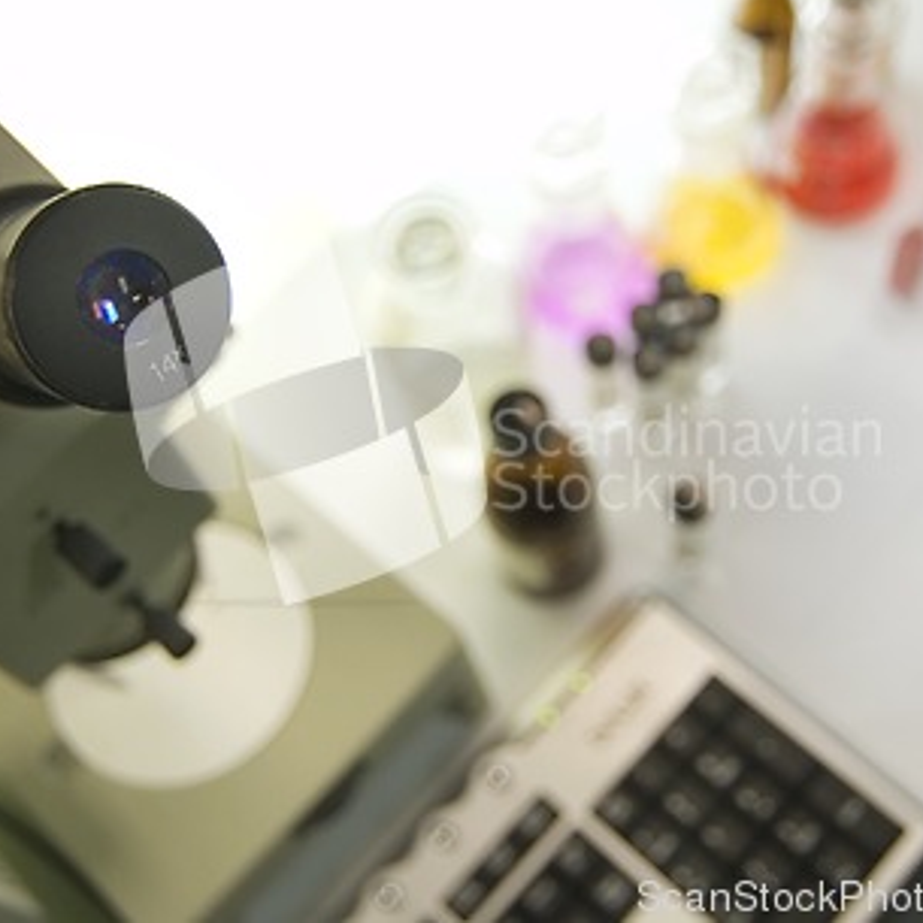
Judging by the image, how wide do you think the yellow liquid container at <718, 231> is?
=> 7 centimeters
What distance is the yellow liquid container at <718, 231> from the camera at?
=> 129 centimeters
